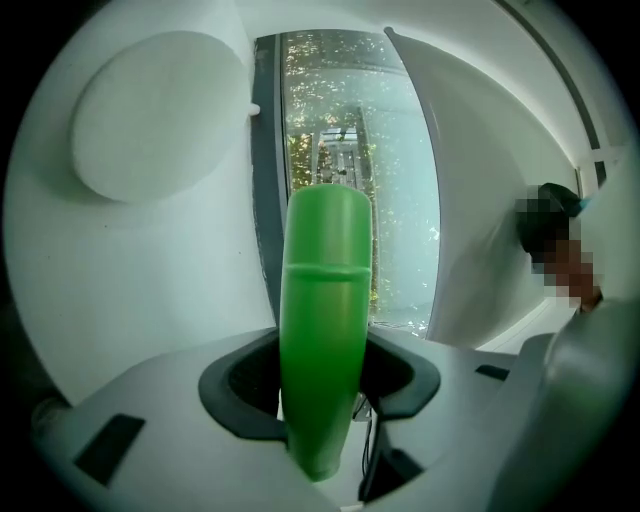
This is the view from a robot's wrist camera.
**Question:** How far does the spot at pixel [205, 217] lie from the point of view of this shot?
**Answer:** I'd estimate 147 millimetres.

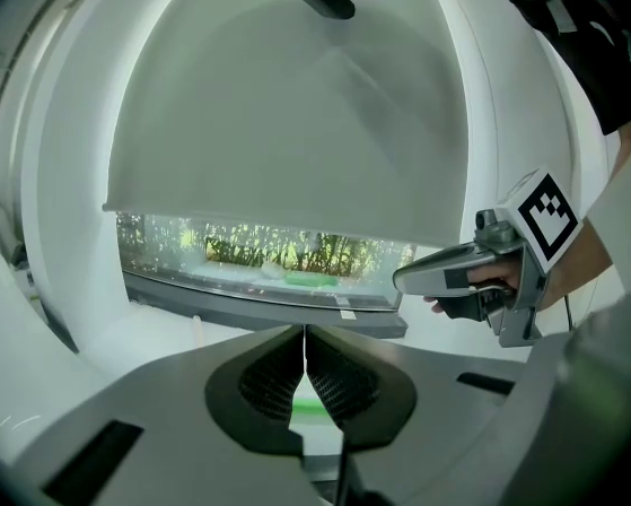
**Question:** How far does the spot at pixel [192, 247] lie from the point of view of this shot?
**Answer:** I'd estimate 562 millimetres.

